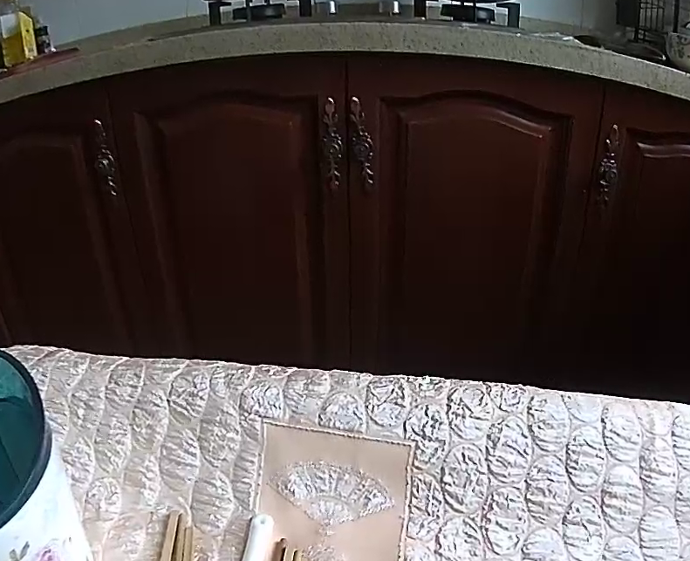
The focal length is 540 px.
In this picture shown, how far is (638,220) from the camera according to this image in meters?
0.84

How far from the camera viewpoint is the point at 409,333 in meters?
1.01

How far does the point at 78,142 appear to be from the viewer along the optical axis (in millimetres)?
870

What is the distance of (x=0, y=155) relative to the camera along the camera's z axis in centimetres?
88.4

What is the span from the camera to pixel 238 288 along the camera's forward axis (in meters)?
1.00

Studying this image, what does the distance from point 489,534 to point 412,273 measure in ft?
2.20

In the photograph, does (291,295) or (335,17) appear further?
(291,295)

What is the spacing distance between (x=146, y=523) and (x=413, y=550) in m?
0.18

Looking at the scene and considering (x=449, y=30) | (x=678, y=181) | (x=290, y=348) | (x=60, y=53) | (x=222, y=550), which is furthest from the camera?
(x=60, y=53)

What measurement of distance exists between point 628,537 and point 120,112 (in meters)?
0.92

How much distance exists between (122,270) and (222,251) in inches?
8.60

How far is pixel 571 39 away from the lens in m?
0.78

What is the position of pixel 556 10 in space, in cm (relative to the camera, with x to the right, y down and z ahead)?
(52.9, -71.9, 117.6)

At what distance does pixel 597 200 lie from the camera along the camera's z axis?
839 mm

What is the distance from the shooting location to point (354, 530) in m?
0.31

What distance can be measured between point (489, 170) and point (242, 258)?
45.8 cm

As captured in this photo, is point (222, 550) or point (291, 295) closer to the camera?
point (222, 550)

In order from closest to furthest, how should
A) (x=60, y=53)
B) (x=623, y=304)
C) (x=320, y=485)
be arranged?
(x=320, y=485) < (x=623, y=304) < (x=60, y=53)

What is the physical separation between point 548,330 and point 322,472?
75.2 cm

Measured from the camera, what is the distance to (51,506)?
8.84 inches

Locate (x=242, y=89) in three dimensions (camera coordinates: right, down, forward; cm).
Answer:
(-15.8, -31.5, 81.9)

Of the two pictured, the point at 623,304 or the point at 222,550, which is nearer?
the point at 222,550

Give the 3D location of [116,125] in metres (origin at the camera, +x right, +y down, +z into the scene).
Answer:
(-0.386, -0.290, 0.855)
